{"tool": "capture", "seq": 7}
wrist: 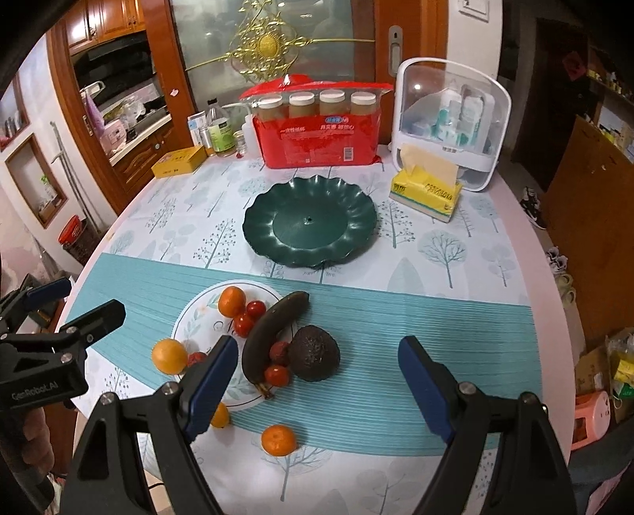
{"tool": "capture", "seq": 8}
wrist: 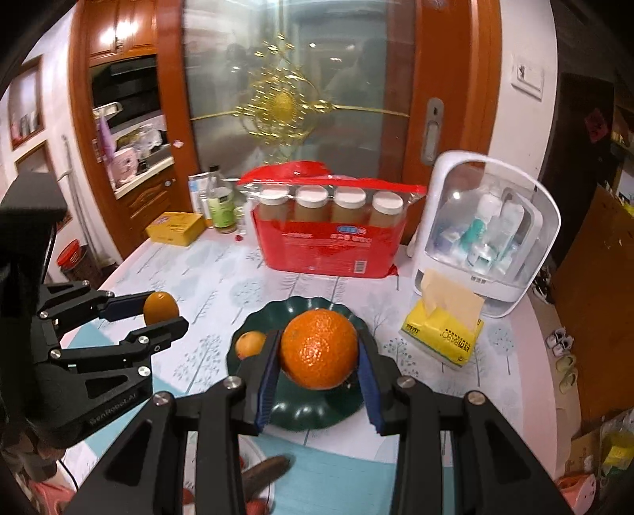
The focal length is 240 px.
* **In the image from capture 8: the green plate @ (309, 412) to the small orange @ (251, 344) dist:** 5.3 inches.
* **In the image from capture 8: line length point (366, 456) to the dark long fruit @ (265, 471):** 5.5 inches.
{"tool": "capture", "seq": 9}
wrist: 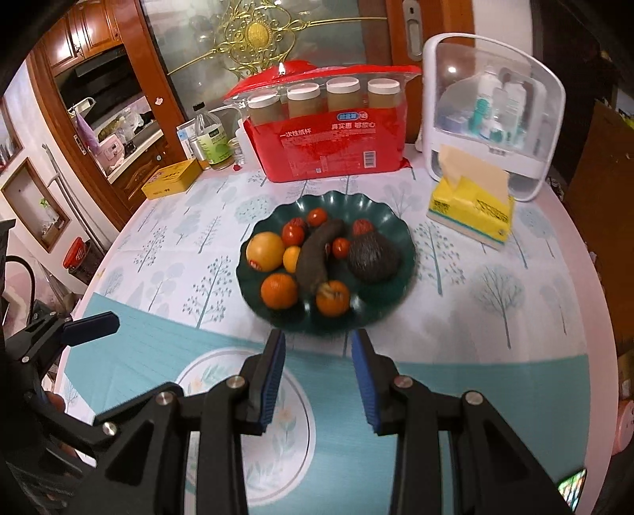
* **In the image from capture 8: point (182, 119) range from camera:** 20.6 inches.
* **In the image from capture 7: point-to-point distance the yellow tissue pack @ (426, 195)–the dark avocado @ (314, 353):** 13.9 inches.
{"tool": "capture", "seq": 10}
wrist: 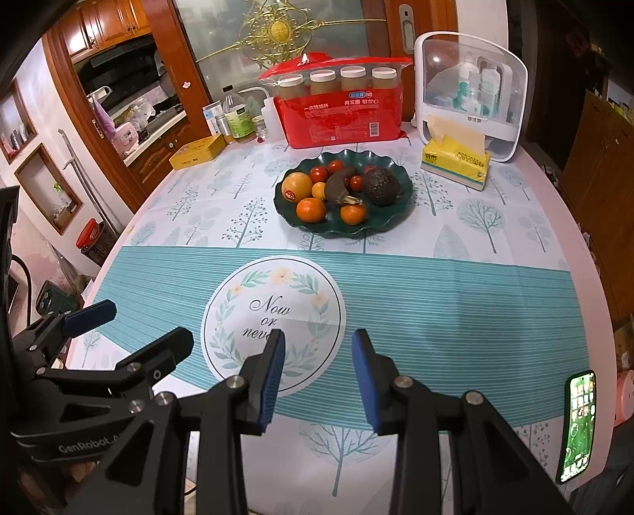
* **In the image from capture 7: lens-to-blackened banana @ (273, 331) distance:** 11.7 inches.
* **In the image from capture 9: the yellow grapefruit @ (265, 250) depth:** 12.1 inches.
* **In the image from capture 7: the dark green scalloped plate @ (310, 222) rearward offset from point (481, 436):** 15.2 inches.
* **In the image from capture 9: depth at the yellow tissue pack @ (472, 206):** 11.2 inches.
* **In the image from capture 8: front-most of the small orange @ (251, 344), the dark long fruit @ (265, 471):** The dark long fruit.
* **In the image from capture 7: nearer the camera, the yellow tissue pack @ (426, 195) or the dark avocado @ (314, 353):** The dark avocado.
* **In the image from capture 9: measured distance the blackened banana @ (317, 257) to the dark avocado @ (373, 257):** 2.5 inches.
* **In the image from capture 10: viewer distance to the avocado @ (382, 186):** 13.3 inches.
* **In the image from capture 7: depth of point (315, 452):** 8.9 inches.
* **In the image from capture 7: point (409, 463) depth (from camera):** 8.1 inches.
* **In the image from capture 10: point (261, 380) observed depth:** 3.2 inches.
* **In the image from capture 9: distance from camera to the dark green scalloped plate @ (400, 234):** 12.4 inches.
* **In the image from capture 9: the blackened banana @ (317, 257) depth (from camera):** 11.0 inches.
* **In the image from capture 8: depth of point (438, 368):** 14.0 inches.
